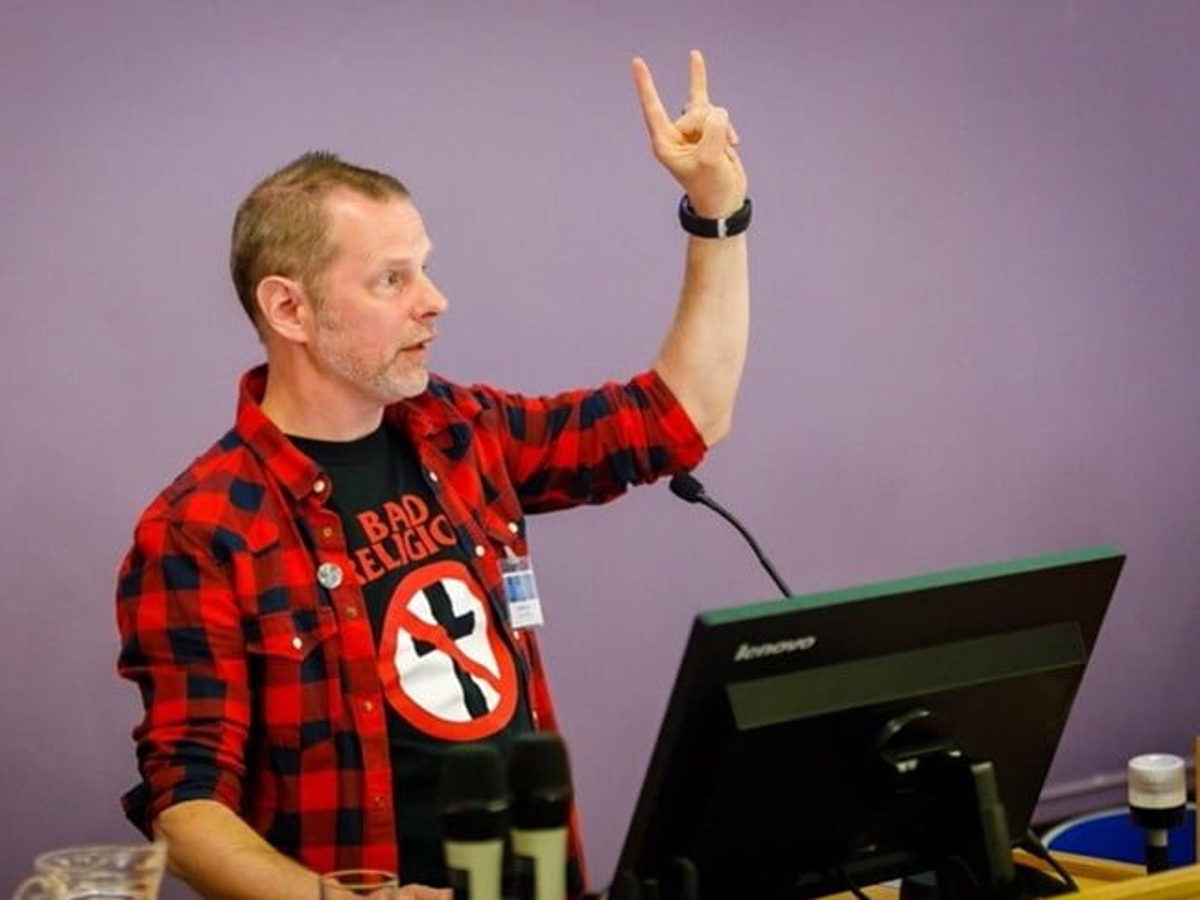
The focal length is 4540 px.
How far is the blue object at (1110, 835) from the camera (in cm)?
484.4
